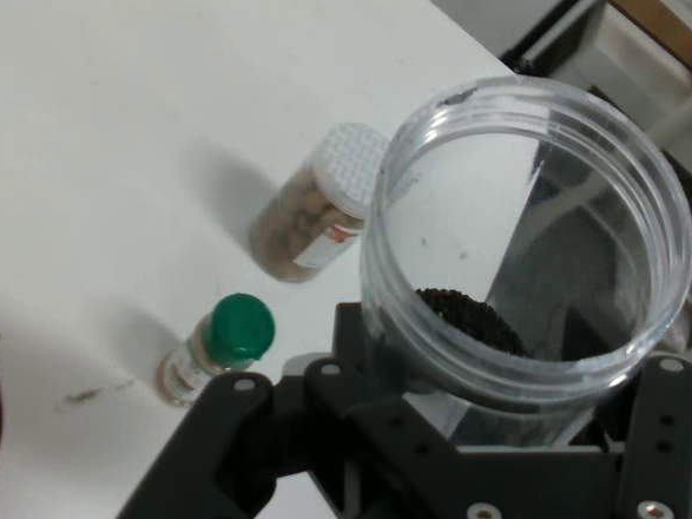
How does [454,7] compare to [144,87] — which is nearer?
[144,87]

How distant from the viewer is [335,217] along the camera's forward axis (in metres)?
0.449

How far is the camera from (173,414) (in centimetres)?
43.7

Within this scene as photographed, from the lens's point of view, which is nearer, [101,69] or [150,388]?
[150,388]

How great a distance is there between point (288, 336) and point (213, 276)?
0.219 ft

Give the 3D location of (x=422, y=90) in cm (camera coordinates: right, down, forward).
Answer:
(7.6, -16.7, 70.3)

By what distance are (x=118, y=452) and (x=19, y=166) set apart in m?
0.192

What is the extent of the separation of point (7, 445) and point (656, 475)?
1.200 ft

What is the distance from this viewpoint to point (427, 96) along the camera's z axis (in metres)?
0.704

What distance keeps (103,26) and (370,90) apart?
0.784 feet

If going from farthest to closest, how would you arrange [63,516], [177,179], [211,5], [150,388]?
[211,5], [177,179], [150,388], [63,516]

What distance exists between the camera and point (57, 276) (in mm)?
439

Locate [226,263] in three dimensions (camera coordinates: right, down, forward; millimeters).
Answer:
(-84, 3, 503)

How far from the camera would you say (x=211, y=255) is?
499 mm

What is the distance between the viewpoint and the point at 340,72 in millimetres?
652

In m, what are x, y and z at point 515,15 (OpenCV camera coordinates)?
(0.253, -0.363, 1.064)

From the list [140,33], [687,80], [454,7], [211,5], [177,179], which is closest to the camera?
[177,179]

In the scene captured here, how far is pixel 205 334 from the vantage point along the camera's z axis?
377 mm

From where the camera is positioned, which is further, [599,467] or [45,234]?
[45,234]

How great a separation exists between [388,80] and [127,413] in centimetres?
40.4

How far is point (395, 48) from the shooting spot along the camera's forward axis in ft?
2.328

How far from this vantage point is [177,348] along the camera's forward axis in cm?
42.3

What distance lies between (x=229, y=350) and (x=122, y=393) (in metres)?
0.100
